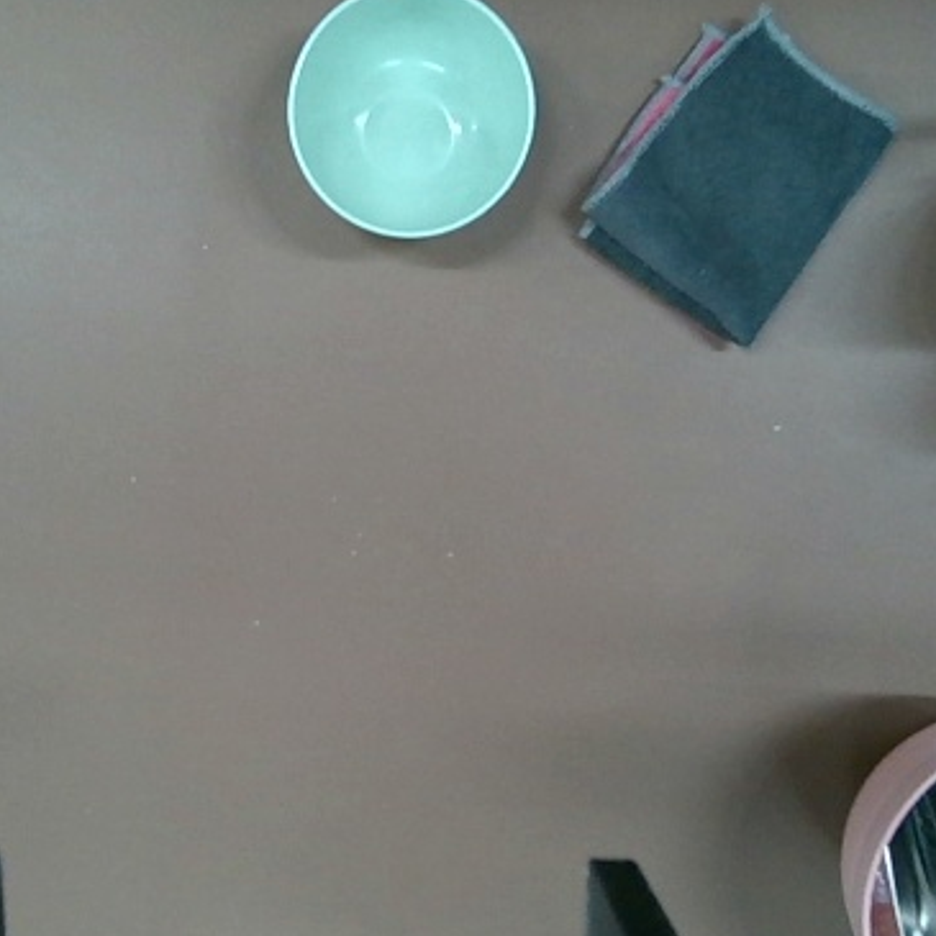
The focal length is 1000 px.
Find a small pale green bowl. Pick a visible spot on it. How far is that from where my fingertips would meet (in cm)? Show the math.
Where the fingertips would meet: at (302, 880), depth ~ 16.4 cm
Small pale green bowl: at (409, 93), depth ~ 52.0 cm
Forward = object depth - fingertip depth = 52.0 - 16.4 = 35.6 cm
Right of the fingertips ~ 3.2 cm
Down from the fingertips ~ -28.4 cm
Total distance = sqrt(forward**2 + right**2 + down**2) = sqrt(35.6**2 + 3.2**2 + (-28.4)**2) = 45.7 cm
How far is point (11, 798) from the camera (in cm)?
59.7
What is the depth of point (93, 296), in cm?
55.0
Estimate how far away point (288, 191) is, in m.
0.541
